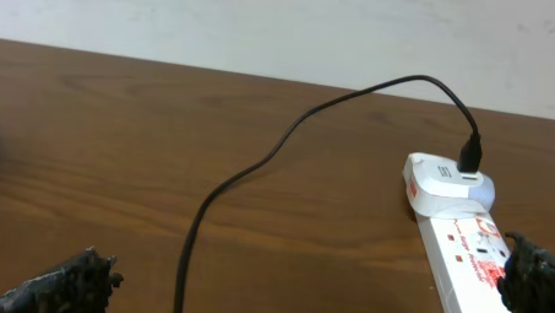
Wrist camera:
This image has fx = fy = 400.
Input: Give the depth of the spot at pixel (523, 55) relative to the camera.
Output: 0.563 m
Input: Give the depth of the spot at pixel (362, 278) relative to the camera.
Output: 0.304 m
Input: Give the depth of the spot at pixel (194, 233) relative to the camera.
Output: 0.327 m
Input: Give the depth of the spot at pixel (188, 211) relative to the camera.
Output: 0.349 m
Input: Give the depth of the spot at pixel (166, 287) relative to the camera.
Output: 0.285 m
